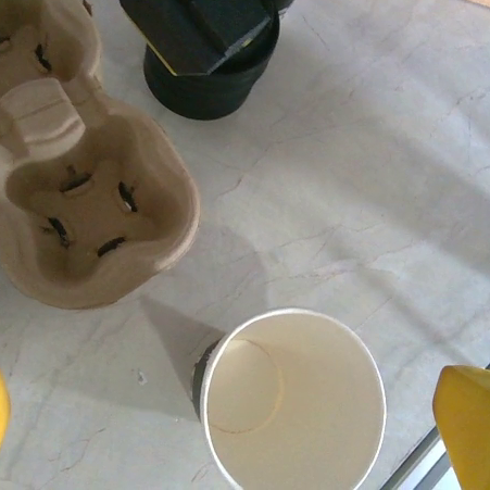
Q: Relative to the gripper, how far over to the left or right is the cup near (289, 391)?
Options: left by 4.8 cm | right by 4.8 cm
A: right by 4.8 cm
Q: Measured only along the gripper's pointing direction, how far away from the fingertips is the cup near (289, 391)?
Options: 7.0 cm | 28.2 cm | 14.0 cm | 56.9 cm
A: 14.0 cm
